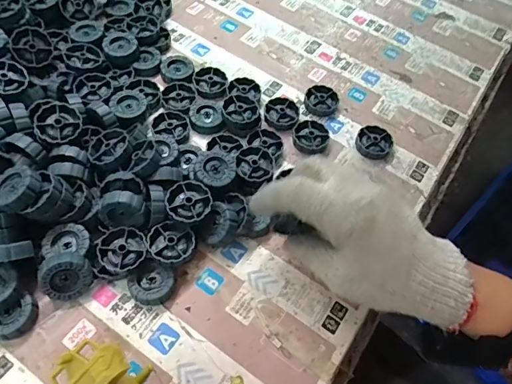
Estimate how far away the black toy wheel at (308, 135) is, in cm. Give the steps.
Edges: (292, 137), (329, 137)
True span ≈ 4.0 cm
Span in pixels = 329 - 292 = 37 px
Focal length ≈ 420 px
Depth = focal length × true span / span in pixels = 420 × 4.0 / 37 = 45.4 cm
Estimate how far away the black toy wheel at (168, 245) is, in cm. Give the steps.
Edges: (146, 242), (196, 242)
True span ≈ 4.3 cm
Span in pixels = 196 - 146 = 50 px
Depth = focal length × true span / span in pixels = 420 × 4.3 / 50 = 36.1 cm
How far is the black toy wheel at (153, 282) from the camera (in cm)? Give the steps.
Edges: (126, 282), (175, 282)
True span ≈ 4.1 cm
Span in pixels = 175 - 126 = 49 px
Depth = focal length × true span / span in pixels = 420 × 4.1 / 49 = 35.1 cm
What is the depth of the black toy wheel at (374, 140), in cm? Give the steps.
Edges: (354, 142), (393, 142)
True span ≈ 4.2 cm
Span in pixels = 393 - 354 = 39 px
Depth = focal length × true span / span in pixels = 420 × 4.2 / 39 = 45.2 cm
